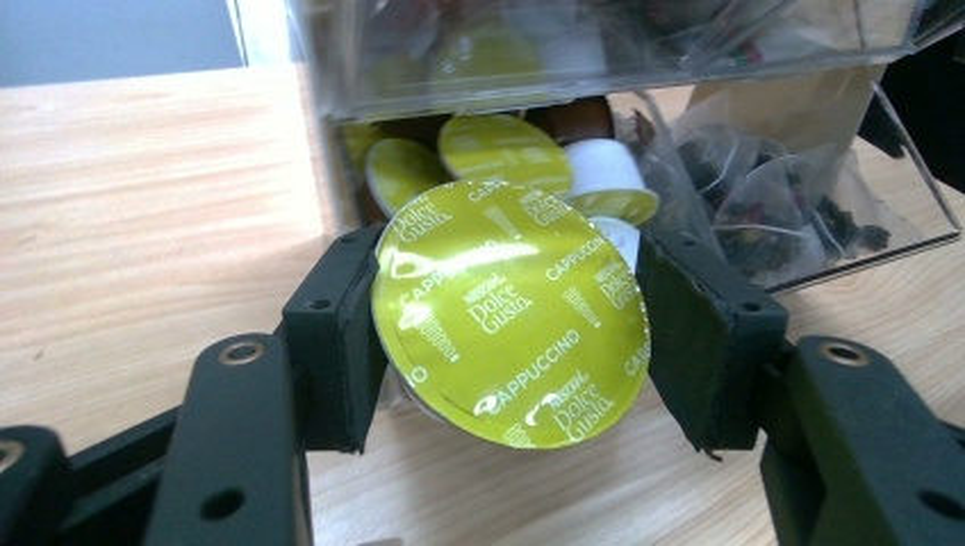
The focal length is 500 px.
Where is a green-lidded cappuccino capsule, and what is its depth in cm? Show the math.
Position in the image: (510, 312)
Endpoints: (374, 315), (645, 315)
Size in the image = 645 − 374 = 271 px
Actual size ≈ 4.3 cm
Distance from the camera = focal length × actual size / size in the image = 500 × 4.3 / 271 = 7.9 cm
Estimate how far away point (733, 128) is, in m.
0.274
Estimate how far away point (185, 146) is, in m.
0.349
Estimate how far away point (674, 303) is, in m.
0.077
